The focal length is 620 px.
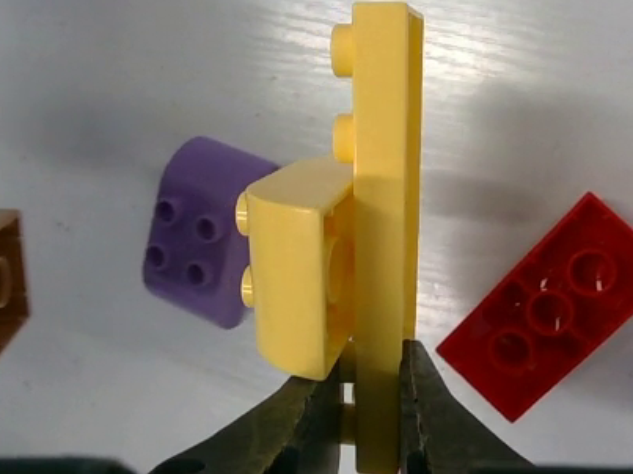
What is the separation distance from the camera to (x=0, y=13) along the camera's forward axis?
25.4 centimetres

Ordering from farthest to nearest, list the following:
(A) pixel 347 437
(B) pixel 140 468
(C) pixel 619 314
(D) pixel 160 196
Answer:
(B) pixel 140 468 → (D) pixel 160 196 → (C) pixel 619 314 → (A) pixel 347 437

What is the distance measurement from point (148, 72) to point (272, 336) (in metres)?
0.150

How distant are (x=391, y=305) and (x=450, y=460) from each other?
1.80 inches

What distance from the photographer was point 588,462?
7.24 inches

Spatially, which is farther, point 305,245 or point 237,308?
point 237,308

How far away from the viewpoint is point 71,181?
0.252 m

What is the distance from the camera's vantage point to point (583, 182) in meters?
0.174

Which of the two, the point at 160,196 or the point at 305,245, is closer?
the point at 305,245

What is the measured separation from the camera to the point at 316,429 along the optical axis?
9.7 cm

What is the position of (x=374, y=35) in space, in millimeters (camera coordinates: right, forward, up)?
(10, 108, 35)

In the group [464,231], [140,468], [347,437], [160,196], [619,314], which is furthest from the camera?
[140,468]

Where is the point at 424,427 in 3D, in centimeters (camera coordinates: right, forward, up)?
(1.6, 8.8, -2.8)

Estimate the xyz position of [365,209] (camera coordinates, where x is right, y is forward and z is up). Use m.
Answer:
(0.009, 0.115, 0.005)

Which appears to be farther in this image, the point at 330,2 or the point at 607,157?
the point at 330,2

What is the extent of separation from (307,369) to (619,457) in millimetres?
128

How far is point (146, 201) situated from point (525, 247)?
0.139 m

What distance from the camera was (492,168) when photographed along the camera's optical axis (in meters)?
0.185

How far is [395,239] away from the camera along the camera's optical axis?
115 mm

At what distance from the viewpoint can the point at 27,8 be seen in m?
0.248

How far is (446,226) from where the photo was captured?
193mm

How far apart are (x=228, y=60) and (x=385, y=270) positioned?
0.127 meters

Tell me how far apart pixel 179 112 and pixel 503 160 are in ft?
0.376
